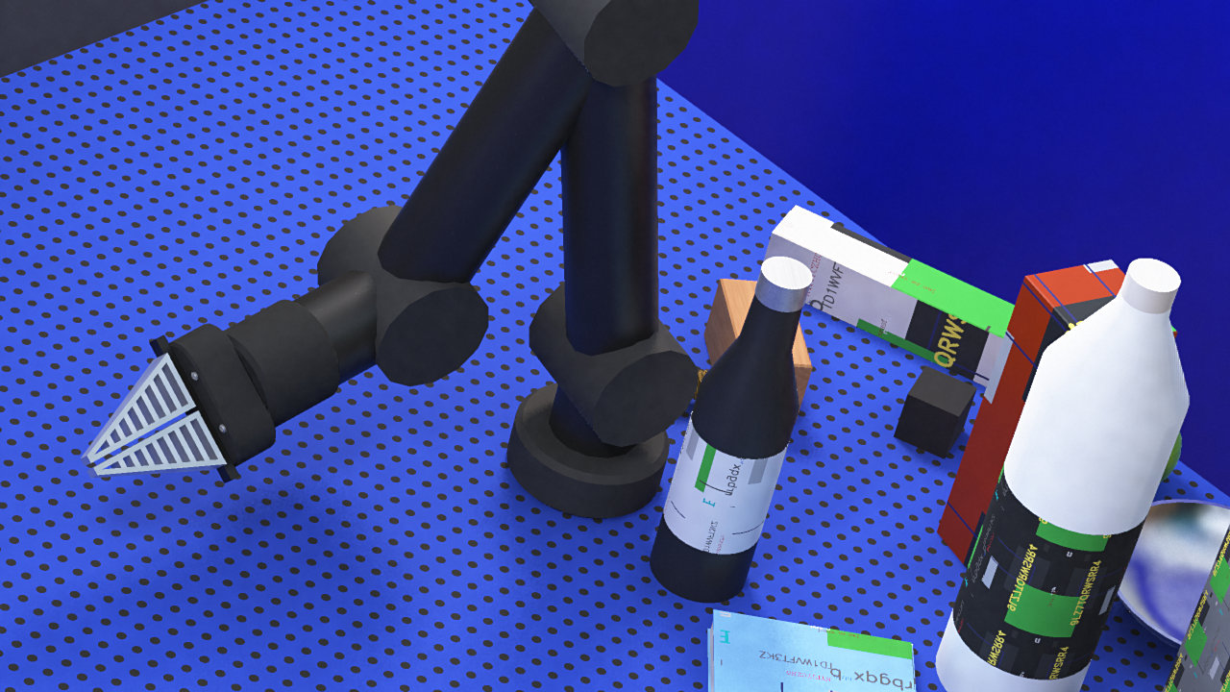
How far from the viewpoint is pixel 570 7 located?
2309 millimetres

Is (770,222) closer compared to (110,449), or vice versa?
(110,449)

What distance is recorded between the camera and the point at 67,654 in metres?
2.382

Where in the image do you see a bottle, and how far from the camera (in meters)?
[1070, 497], 2.397 meters

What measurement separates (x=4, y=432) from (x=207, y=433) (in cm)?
17.6

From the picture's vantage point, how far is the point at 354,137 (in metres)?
2.828

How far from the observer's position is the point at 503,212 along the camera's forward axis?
2418mm

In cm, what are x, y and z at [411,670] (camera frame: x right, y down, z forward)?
(-11.7, 18.7, 243.2)

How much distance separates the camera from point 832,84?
10.783ft

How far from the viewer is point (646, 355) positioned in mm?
2501

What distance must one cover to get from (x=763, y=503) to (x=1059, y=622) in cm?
18.9

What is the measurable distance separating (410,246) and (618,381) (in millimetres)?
157

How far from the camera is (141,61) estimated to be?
9.332ft

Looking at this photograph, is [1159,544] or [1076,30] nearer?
[1159,544]

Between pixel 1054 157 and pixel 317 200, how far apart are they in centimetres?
65.4

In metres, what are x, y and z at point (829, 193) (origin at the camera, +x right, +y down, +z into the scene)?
(0.170, -0.120, 3.329)

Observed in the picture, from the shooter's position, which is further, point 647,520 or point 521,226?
point 521,226

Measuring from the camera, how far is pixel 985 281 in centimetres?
324.5
